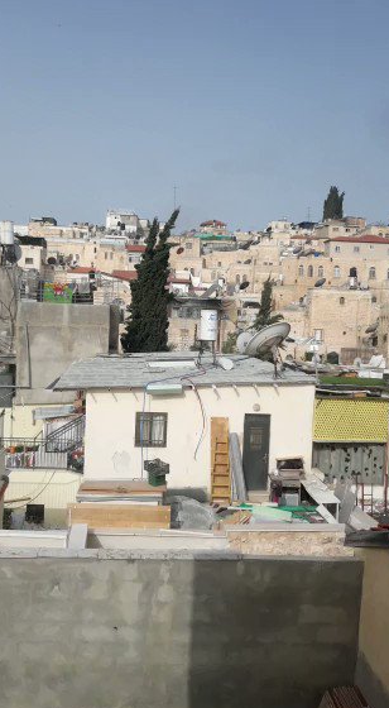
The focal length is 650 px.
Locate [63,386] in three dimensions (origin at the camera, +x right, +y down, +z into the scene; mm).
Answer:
(-2681, 660, 13401)

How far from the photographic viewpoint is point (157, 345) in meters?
34.2

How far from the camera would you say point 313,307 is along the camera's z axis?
197 feet

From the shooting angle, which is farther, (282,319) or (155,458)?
(282,319)

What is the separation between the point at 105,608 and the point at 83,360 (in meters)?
9.41

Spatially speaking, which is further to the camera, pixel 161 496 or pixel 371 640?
pixel 161 496

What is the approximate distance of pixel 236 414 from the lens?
14.0 metres

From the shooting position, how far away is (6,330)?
912 inches

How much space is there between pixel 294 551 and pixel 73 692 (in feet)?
10.1

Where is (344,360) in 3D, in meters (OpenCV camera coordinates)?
(11.93, 0.55, 52.11)

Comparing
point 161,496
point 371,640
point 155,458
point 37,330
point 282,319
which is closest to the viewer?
point 371,640

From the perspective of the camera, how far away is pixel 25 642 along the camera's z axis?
25.1ft

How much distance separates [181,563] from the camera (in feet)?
25.0

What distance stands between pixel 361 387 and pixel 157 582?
10448 millimetres

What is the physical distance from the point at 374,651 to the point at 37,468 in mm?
10352

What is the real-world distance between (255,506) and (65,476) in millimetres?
5876

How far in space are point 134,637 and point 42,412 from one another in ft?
39.9

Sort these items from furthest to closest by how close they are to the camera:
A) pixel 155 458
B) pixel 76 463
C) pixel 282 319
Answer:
pixel 282 319 > pixel 76 463 > pixel 155 458

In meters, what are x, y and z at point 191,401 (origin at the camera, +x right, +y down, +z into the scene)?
(-0.07, 1.00, 13.83)

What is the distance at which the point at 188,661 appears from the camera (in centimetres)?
775

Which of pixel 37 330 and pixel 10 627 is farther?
pixel 37 330

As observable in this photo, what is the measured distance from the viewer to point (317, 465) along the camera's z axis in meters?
15.4

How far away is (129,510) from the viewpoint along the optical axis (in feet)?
32.0
